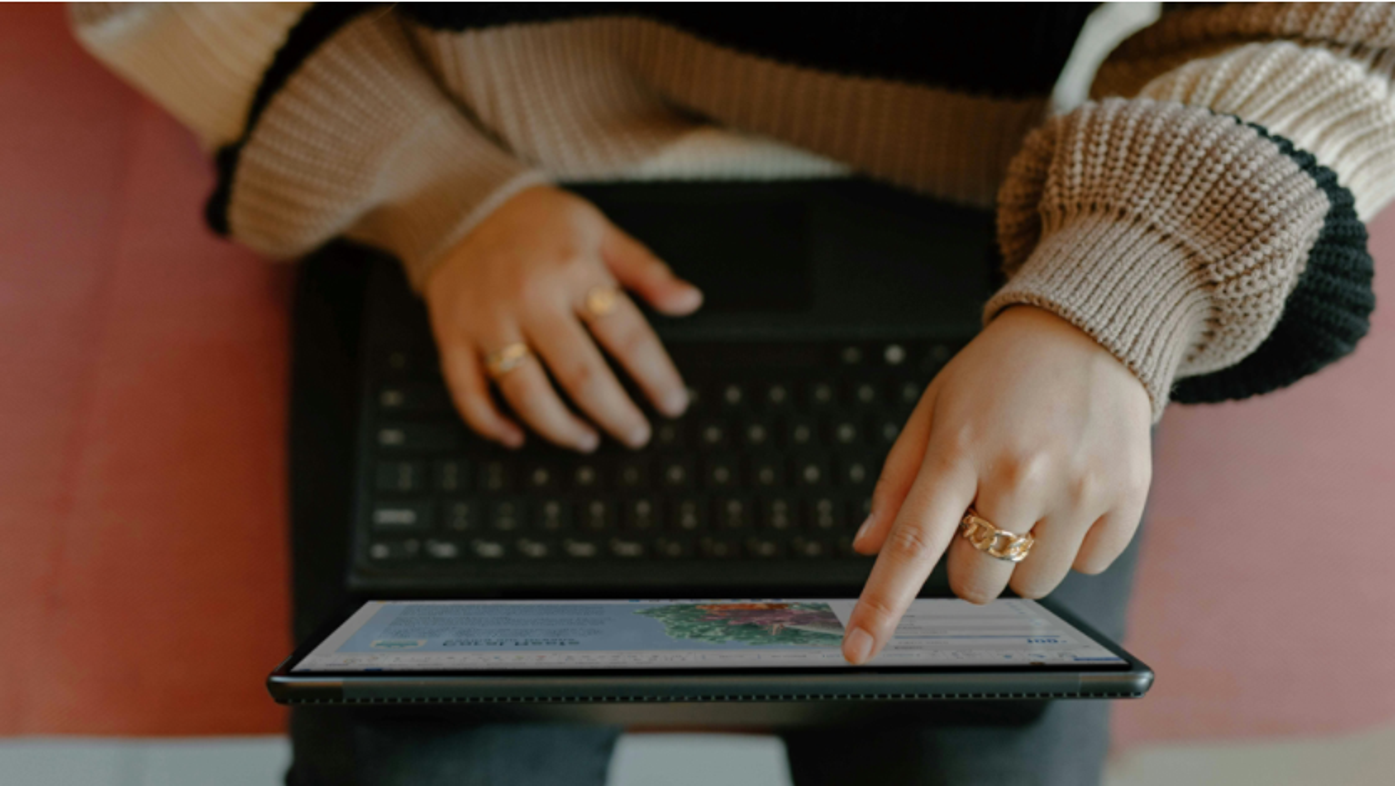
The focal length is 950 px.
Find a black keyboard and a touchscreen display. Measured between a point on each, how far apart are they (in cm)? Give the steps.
Black keyboard: at (658, 497), depth ≈ 39.3 cm
Touchscreen display: at (688, 639), depth ≈ 30.0 cm
Gap in the image plane ≈ 3.7 cm
Depth gap = 39.3 − 30.0 = 9.3 cm
Distance = √(gap in the image plane² + depth gap²) = √(3.7² + 9.3²) = 10.0 cm
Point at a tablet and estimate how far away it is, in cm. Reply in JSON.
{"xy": [696, 659], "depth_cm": 28.8}
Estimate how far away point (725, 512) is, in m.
0.388
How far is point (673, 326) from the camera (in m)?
0.413
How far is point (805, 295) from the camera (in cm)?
41.0
